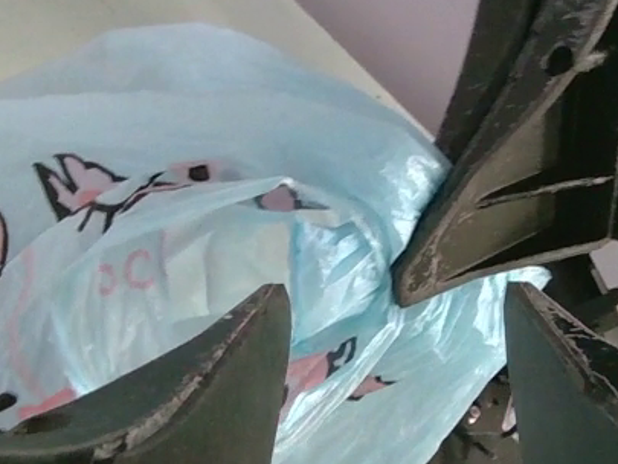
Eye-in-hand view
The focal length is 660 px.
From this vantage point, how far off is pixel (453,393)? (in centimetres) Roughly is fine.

21

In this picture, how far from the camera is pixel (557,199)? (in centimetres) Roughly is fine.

20

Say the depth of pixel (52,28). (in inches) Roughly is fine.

22

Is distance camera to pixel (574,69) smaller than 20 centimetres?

yes

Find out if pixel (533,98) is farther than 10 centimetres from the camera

yes

